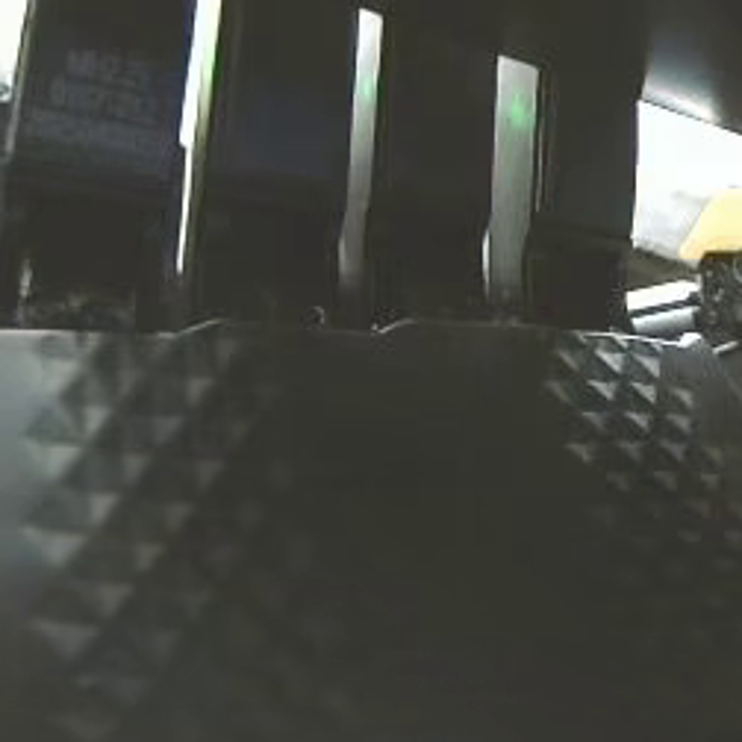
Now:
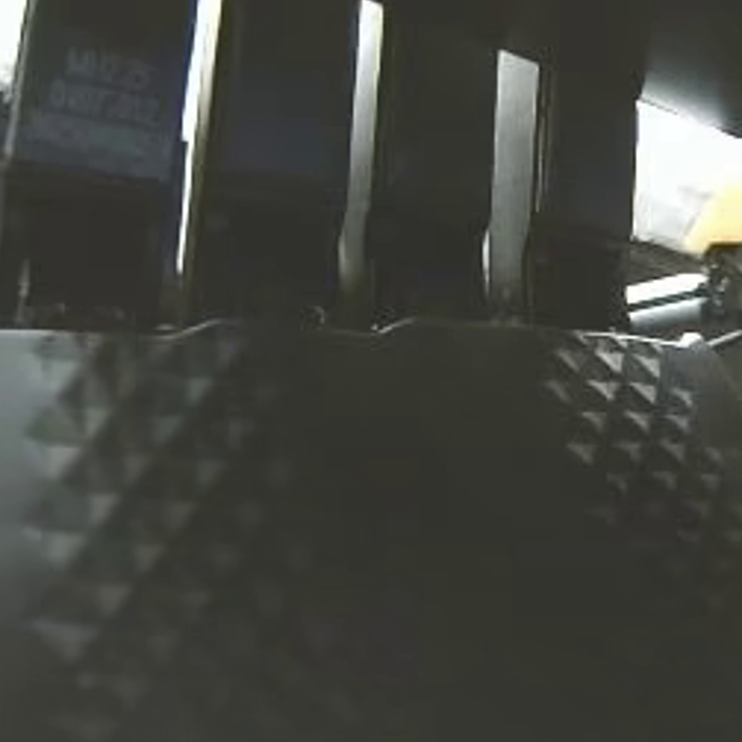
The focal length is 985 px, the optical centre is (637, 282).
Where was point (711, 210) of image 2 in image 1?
[707, 217]
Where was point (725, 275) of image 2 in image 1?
[721, 285]
